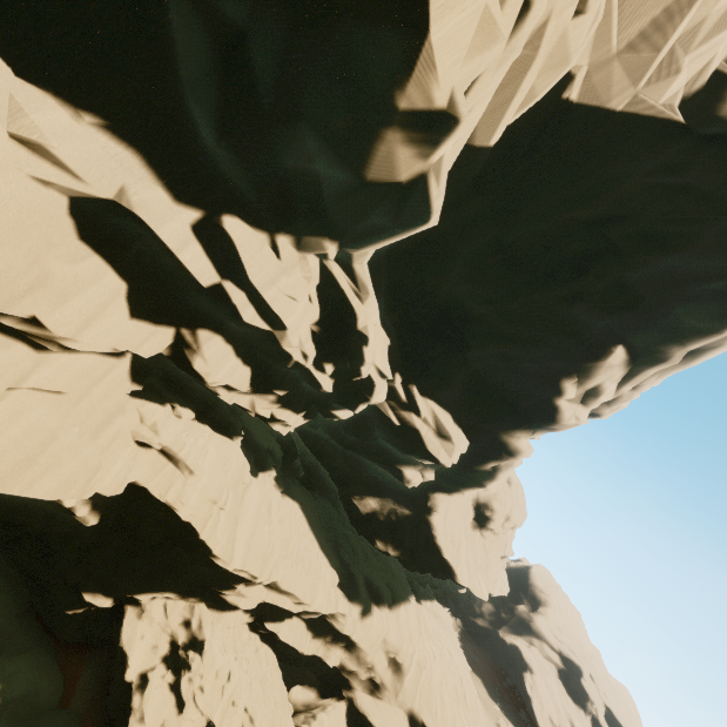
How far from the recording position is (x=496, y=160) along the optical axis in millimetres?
14559

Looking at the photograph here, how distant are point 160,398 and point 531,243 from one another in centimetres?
1746

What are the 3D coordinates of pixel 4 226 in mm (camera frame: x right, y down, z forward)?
(-5341, -2040, 5531)

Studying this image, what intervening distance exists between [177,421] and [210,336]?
4.41 m

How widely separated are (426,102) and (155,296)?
7.80 meters

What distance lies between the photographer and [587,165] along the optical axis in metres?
15.7

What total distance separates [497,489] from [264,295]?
2963cm

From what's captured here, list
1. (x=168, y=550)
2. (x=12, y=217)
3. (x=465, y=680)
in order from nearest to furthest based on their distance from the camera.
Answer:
(x=12, y=217)
(x=168, y=550)
(x=465, y=680)

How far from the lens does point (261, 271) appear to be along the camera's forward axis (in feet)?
30.9

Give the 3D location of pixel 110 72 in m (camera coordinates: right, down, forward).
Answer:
(-3.88, -4.47, 5.75)

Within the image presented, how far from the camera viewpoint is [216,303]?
9.85 meters

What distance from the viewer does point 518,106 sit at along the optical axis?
11405mm

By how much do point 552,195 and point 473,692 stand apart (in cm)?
3526

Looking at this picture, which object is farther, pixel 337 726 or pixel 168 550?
pixel 337 726

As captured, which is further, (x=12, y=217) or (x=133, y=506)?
(x=133, y=506)

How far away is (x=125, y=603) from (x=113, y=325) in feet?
40.5

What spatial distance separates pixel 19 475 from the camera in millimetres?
6785

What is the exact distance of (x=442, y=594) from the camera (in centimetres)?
7865

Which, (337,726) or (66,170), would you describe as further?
(337,726)

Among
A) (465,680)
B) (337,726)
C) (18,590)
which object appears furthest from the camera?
(465,680)

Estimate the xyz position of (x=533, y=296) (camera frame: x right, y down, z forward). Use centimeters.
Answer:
(867, -341, 1929)

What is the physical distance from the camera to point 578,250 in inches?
707

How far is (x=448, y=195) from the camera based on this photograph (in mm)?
15324
